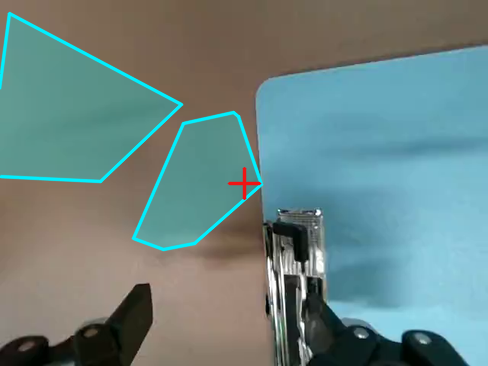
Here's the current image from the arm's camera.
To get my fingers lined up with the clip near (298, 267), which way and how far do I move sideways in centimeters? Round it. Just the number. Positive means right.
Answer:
3
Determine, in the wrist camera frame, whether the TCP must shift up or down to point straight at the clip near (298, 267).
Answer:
up
